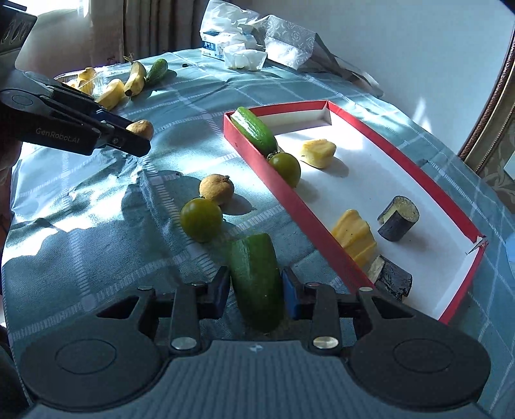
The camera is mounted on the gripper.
More than 2 inches wide: is that true of the green round fruit @ (201, 216)? Write 1 for yes and 0 for no.
0
Which object, the green round fruit @ (201, 216) or the brown round fruit @ (217, 188), has more distance to the camera?
The brown round fruit.
